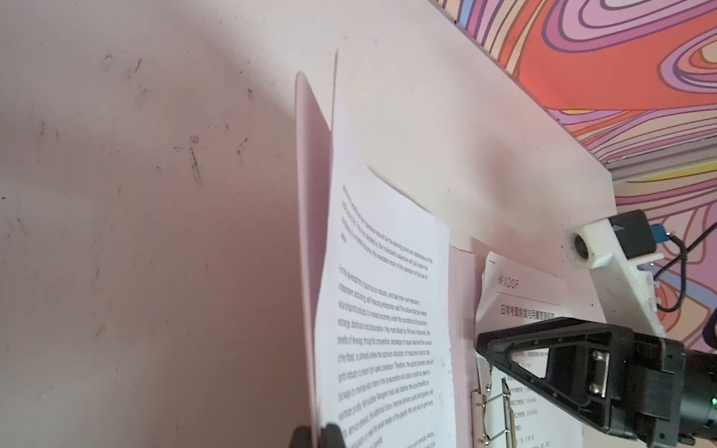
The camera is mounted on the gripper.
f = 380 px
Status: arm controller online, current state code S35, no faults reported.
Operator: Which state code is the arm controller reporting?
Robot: The arm controller is reporting state code S35.
Operator: So how far away from us is the silver clip located at (496, 432) in this picture?
Robot: About 322 millimetres.
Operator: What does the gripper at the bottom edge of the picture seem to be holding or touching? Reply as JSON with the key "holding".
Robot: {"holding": "a pink folder or sheet"}
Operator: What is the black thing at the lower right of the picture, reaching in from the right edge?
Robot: A robot gripper
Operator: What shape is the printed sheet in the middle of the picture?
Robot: Rectangular
Operator: Depth of pixel (505, 175) from the viewer?
Robot: About 428 millimetres.
